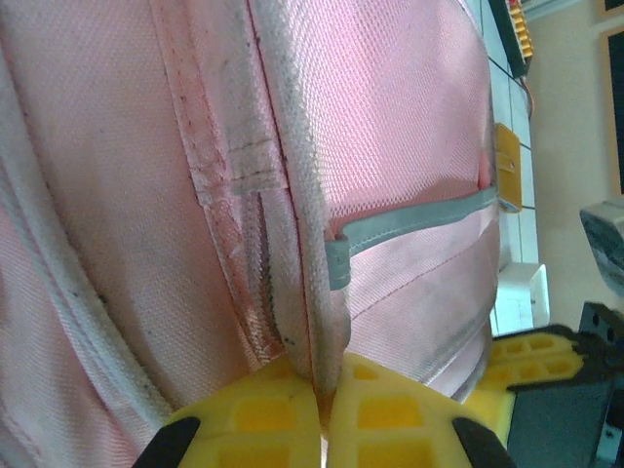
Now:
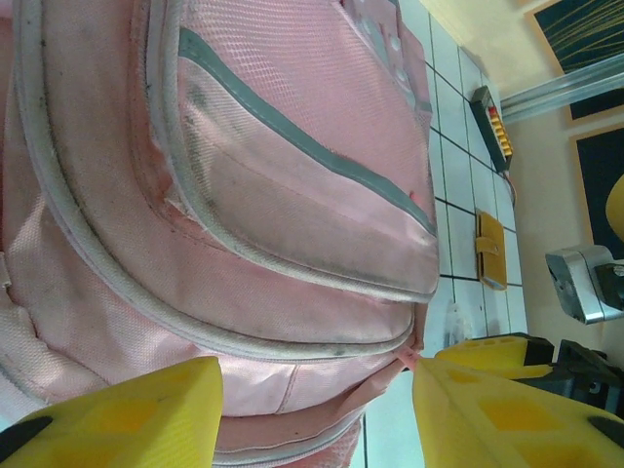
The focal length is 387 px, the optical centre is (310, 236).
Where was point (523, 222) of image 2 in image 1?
[538, 138]
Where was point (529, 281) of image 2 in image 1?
[542, 203]
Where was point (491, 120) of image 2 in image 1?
[511, 12]
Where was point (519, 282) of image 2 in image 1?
[532, 204]
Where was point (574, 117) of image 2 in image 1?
[608, 7]
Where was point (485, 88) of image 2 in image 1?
out of view
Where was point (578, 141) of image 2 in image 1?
[610, 38]
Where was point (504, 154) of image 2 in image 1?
[523, 55]
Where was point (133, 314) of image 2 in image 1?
out of view
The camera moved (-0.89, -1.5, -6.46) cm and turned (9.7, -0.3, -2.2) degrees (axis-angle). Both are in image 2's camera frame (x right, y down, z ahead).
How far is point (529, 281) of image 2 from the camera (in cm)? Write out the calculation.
Match in image 1: (542, 203)
Lens distortion: small
Without the rotation = (542, 203) rotated by (-9.7, 0.3, 2.2) degrees = (545, 278)
Shift in x = 545 - 529 = 16 px
Pixels from centre = 545 - 310 = 235 px
Depth = (focal length · move right - pixels from centre · move ahead) / shift = (387 · (-0.89) - 235 · (-6.46)) / 16 = (-344.43 - (-1518.1)) / 16 = 1173.67 / 16 = 73.4 cm
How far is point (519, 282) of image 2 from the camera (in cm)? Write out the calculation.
Match in image 1: (532, 204)
Lens distortion: small
Without the rotation = (532, 204) rotated by (-9.7, 0.3, 2.2) degrees = (535, 278)
Shift in x = 535 - 519 = 16 px
Pixels from centre = 535 - 310 = 225 px
Depth = (focal length · move right - pixels from centre · move ahead) / shift = (387 · (-0.89) - 225 · (-6.46)) / 16 = (-344.43 - (-1453.5)) / 16 = 1109.07 / 16 = 69.3 cm
